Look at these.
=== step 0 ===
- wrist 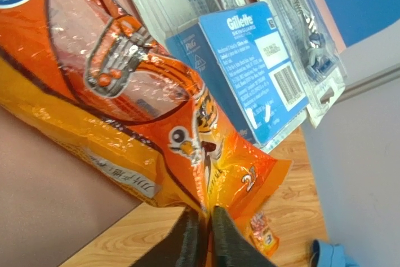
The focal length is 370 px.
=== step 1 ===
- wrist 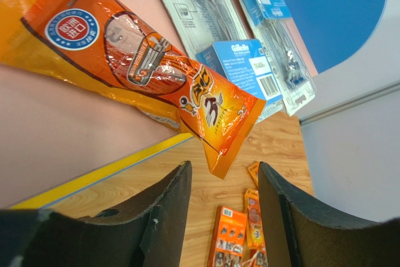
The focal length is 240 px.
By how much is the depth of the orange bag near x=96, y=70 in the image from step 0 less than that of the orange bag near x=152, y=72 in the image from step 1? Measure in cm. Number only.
3.9
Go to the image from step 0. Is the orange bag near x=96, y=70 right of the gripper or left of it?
left
